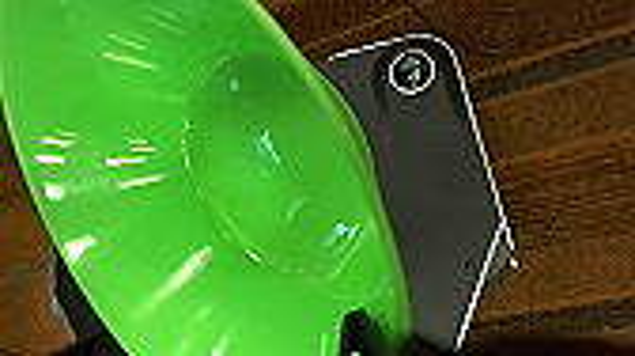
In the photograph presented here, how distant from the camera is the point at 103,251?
177mm

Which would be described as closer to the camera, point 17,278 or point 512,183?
point 512,183

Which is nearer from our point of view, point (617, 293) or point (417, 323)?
point (417, 323)

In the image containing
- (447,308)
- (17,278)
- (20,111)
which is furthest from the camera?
(17,278)

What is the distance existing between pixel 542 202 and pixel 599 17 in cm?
34.8

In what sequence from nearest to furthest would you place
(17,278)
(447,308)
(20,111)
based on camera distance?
(20,111)
(447,308)
(17,278)

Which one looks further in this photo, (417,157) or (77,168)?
(417,157)

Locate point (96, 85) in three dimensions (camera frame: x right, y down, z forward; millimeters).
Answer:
(-112, -47, 173)

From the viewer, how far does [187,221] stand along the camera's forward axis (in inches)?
7.43

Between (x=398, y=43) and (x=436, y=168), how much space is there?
17.3 cm

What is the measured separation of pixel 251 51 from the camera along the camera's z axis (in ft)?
0.533

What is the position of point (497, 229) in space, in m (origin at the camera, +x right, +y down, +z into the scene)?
(0.207, 0.059, 0.392)

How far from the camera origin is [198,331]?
17.7 cm

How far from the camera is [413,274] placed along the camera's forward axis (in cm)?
41.2

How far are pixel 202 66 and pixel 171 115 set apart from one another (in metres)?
0.032

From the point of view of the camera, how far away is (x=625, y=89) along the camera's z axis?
60.1cm

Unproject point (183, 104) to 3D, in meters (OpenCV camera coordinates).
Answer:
(-0.071, -0.040, 0.183)

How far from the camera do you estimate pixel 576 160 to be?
0.622m

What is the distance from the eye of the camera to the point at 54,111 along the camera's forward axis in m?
0.168

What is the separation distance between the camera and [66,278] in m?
0.582

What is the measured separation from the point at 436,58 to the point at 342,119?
0.379 m

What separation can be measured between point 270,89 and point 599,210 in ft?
2.292

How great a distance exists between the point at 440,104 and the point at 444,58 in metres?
0.058
